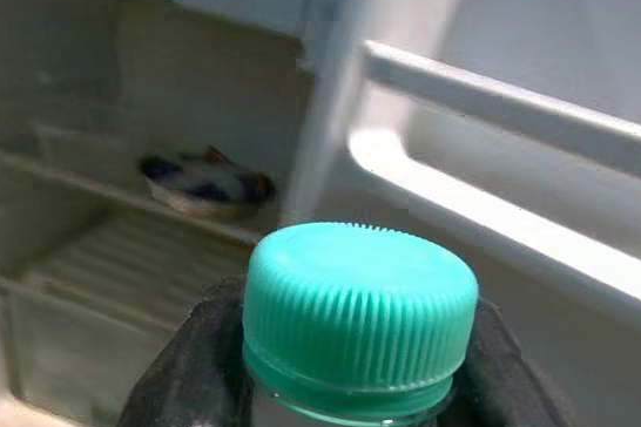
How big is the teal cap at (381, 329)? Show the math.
True size ≈ 3.1 cm
Endpoints: (245, 305), (466, 344)
Size in pixels = √((466 - 245)² + (344 - 305)²) = 224 px
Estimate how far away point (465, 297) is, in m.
0.063
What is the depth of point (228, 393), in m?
0.061
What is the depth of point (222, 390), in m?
0.062
